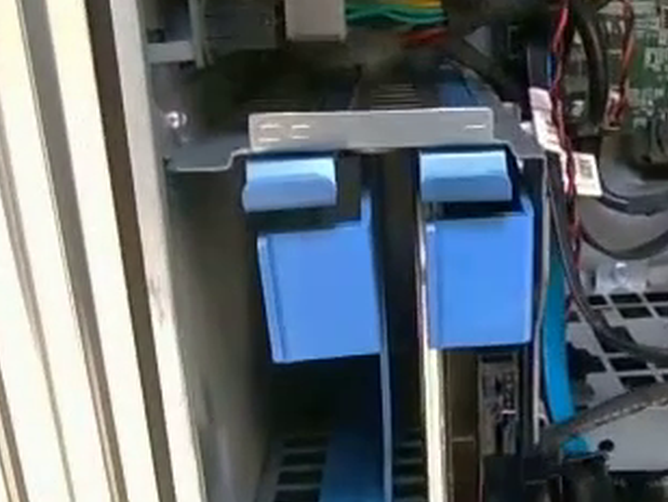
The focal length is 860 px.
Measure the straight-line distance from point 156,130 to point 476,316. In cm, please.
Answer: The vector from point 156,130 to point 476,316 has a length of 6.8 cm.
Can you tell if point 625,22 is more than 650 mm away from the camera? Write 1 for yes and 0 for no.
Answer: 0
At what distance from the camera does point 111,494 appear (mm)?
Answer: The range from the camera to point 111,494 is 170 mm.
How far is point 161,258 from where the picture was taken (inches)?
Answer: From the viewpoint of this photo, point 161,258 is 6.0 in away.
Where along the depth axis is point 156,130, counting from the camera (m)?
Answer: From the viewpoint of this photo, point 156,130 is 0.149 m away.
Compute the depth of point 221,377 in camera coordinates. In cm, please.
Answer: In camera coordinates, point 221,377 has a depth of 20.4 cm.
